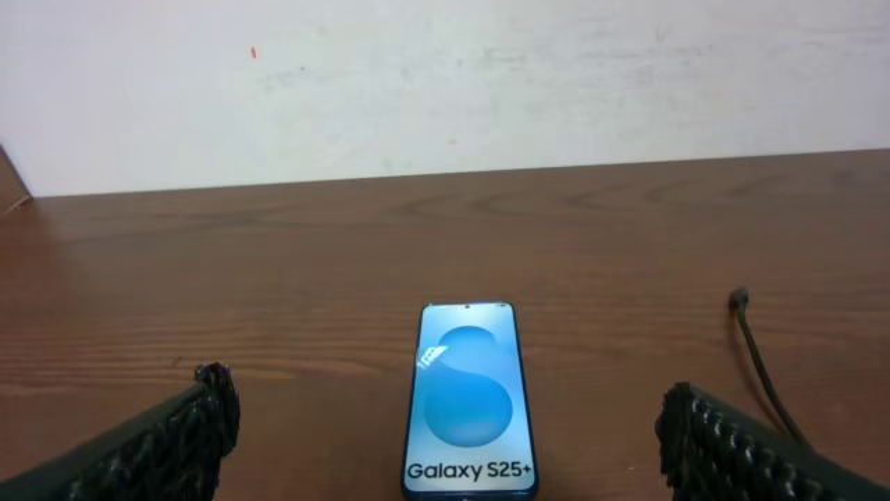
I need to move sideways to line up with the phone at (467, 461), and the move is 1.1 cm to the right.
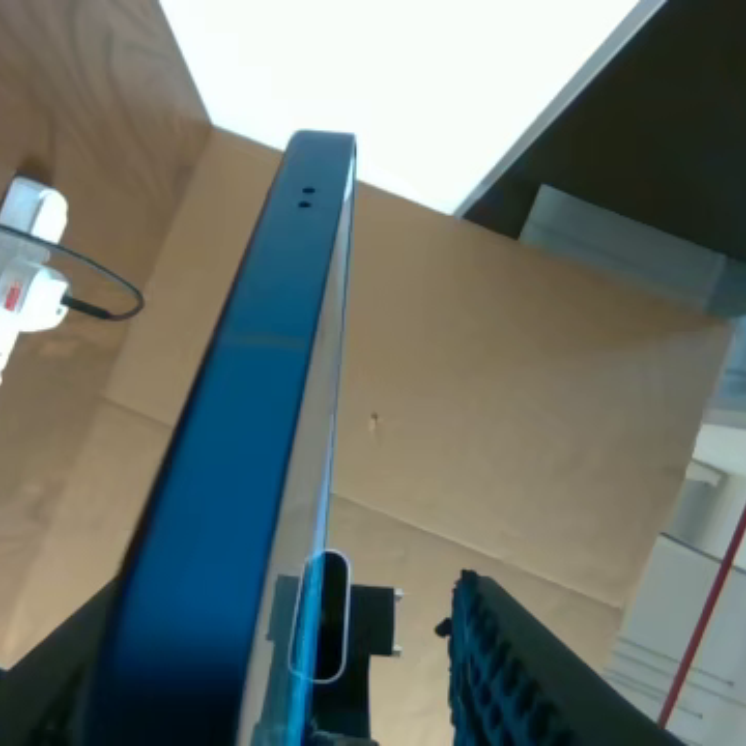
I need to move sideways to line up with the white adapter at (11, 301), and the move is 21.4 cm to the left.
